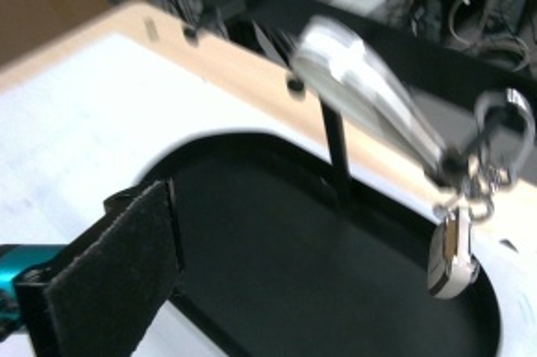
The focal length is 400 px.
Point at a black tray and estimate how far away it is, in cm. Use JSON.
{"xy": [302, 289], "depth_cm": 29.3}
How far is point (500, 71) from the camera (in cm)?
13.8
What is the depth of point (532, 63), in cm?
139.3
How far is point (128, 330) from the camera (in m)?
0.071
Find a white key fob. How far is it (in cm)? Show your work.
Pixel: (454, 265)
Edge pixels: (453, 211), (453, 296)
Span in pixels = 296 - 211 = 85 px
Actual span ≈ 3.8 cm
Distance = focal length * actual span / span in pixels = 400 * 3.8 / 85 = 17.9 cm
